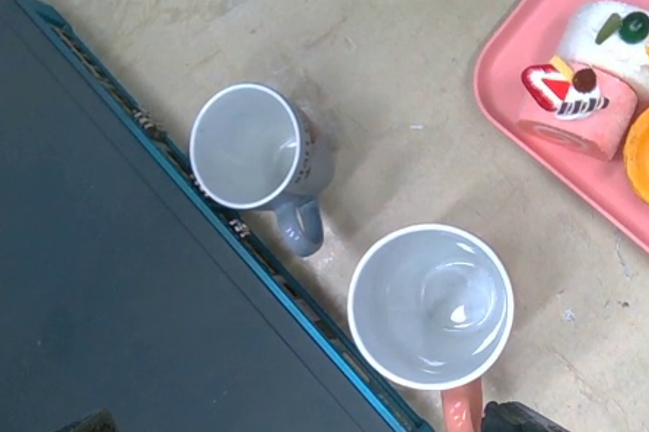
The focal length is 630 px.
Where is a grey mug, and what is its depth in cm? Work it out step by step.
Pixel: (253, 145)
Edges: (240, 209), (304, 112)
Size in the image = √((304 - 240)² + (209 - 112)²) = 116 px
Physical size ≈ 6.4 cm
Depth = focal length × physical size / size in the image = 630 × 6.4 / 116 = 34.8 cm
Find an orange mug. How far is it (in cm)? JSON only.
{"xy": [433, 305], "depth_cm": 35.1}
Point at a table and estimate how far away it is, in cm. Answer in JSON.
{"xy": [648, 394], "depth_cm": 36.8}
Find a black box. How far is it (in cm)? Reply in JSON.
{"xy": [79, 333], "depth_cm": 45.0}
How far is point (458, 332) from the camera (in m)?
0.38
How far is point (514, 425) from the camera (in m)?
0.13
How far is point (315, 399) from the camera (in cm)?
39.3
